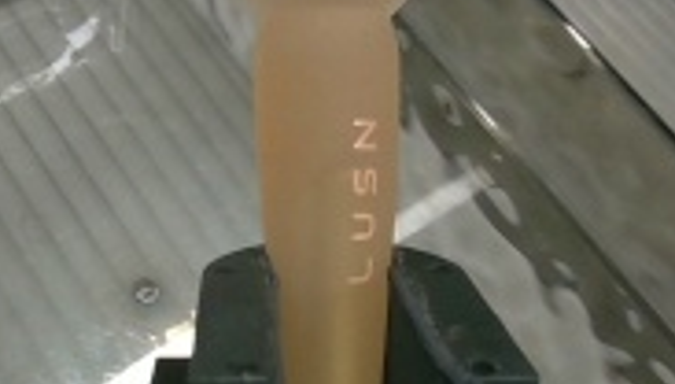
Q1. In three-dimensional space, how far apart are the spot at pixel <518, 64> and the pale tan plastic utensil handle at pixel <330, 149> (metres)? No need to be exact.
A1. Estimated: 0.16 m.

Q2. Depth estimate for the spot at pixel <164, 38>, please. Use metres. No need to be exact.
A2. It's 0.28 m away.

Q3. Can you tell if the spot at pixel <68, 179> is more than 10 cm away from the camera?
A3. yes

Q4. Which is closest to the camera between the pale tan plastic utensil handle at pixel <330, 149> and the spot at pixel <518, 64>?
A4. The pale tan plastic utensil handle at pixel <330, 149> is the nearer one.

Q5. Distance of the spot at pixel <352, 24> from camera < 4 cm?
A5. no

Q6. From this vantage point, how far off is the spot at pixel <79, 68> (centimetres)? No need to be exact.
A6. Around 27 cm.

